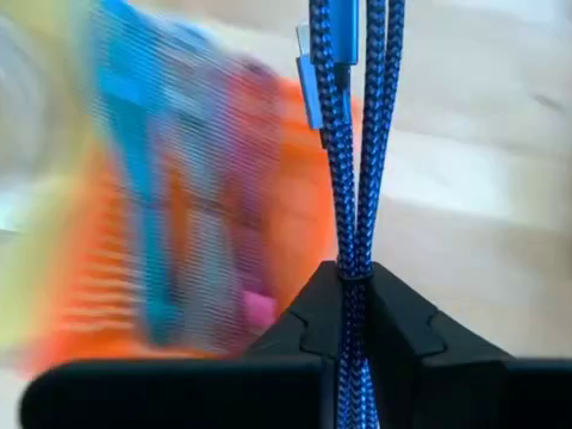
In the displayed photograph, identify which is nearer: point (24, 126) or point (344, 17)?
point (344, 17)

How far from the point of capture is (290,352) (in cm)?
6.0

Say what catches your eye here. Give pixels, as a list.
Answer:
- blue braided USB cable (370, 160)
- metal plug (310, 95)

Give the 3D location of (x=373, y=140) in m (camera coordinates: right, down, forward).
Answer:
(0.021, -0.018, 0.092)

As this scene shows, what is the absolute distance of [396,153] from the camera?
0.233 metres

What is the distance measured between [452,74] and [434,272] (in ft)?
0.415

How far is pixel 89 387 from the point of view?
36 mm

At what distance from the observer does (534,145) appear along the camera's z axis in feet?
0.744

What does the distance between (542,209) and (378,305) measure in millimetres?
193

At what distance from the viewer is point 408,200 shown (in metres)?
0.227

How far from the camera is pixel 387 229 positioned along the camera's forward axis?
22.5 centimetres

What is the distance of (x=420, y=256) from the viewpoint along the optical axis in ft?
0.722

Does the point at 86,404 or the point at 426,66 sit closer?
the point at 86,404

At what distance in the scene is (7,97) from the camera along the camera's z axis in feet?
0.818

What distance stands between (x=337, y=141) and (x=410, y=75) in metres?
0.182

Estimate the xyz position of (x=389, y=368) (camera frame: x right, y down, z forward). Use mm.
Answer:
(21, 31, 76)

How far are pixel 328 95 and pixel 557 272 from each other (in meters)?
0.202

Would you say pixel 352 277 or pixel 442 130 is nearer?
pixel 352 277
